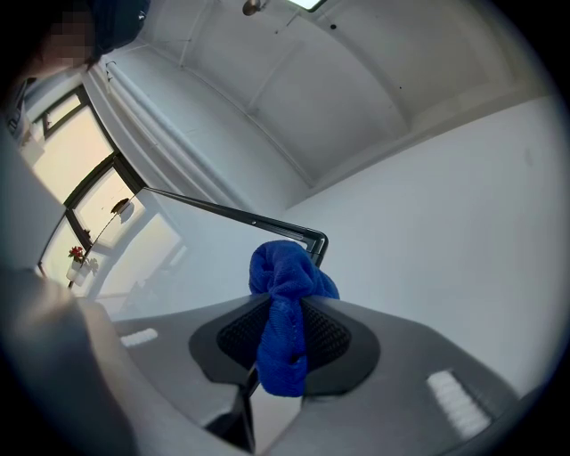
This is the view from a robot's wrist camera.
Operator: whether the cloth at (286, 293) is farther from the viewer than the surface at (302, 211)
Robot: no
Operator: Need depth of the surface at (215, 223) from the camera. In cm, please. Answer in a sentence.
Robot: The surface at (215, 223) appears at a camera distance of 21.0 cm.
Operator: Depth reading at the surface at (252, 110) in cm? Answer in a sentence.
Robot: The camera is separated from the surface at (252, 110) by 134.9 cm.
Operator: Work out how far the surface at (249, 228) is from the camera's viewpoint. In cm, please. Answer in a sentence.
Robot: The picture puts the surface at (249, 228) at a depth of 18.6 cm.
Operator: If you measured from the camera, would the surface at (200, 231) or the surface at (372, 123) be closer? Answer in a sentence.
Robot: Comparing the surface at (200, 231) with the surface at (372, 123), the nearer to the camera is the surface at (200, 231).
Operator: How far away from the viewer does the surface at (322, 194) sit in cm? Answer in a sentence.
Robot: From the viewpoint of this photo, the surface at (322, 194) is 96.5 cm away.
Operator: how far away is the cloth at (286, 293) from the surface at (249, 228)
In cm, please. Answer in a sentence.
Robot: In the real scene, the surface at (249, 228) and the cloth at (286, 293) are separated by 11.6 cm, point to point.
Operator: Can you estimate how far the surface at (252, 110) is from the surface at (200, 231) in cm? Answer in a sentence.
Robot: The distance of the surface at (200, 231) from the surface at (252, 110) is about 186.5 cm.
